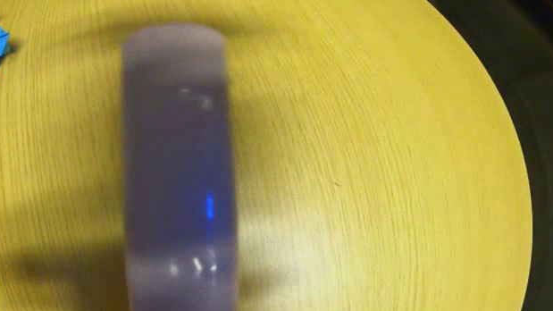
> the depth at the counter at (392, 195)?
16.6 centimeters
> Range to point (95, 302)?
10.7 centimeters
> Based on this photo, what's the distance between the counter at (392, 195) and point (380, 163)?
2.2 centimeters
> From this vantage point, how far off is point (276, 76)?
16.4 centimeters
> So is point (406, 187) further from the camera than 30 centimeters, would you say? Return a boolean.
False
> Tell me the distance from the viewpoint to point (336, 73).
17.7 centimeters
